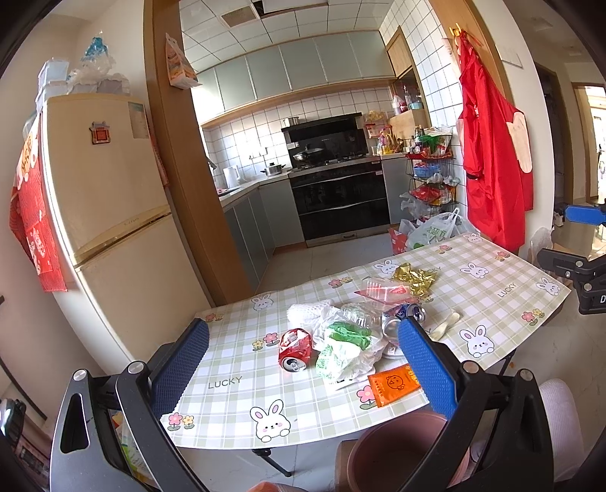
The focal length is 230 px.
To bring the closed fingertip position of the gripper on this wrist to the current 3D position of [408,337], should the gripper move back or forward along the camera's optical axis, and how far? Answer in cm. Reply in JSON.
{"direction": "back", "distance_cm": 3.0}

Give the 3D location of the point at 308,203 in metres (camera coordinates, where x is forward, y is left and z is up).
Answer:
(2.285, -0.067, 0.475)

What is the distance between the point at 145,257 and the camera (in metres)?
0.64

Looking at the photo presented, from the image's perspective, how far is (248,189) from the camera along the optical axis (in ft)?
6.12

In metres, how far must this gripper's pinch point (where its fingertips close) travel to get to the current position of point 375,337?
0.34

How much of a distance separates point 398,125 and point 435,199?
40.03 inches

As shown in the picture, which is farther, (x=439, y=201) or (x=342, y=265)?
(x=342, y=265)

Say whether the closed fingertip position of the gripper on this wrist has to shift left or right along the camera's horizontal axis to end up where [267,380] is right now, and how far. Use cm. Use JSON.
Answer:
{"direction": "left", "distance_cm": 7.7}

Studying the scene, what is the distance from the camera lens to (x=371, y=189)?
2175 millimetres

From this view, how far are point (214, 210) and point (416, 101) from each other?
199.9cm

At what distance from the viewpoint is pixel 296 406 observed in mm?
395

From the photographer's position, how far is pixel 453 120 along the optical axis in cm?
122.6

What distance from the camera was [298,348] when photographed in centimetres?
50.9

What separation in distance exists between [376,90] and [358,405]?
2993 mm

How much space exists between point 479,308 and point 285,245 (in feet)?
6.96

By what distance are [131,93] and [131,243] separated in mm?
710

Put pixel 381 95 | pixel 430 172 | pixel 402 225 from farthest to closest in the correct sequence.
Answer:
pixel 381 95
pixel 402 225
pixel 430 172

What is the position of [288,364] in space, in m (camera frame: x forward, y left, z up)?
(0.475, 0.028, -0.251)

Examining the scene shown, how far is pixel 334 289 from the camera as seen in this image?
30.20 inches

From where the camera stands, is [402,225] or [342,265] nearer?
[402,225]

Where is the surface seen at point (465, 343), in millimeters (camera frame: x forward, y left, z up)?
(401, -372, -207)

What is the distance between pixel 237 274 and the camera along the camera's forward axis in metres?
1.22

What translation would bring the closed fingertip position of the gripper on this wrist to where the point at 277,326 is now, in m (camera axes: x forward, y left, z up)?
(0.526, 0.071, -0.185)

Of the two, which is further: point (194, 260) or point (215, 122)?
point (215, 122)

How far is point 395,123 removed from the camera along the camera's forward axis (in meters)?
2.07

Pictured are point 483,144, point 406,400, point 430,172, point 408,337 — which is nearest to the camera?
point 408,337

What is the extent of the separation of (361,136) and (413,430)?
2.67 m
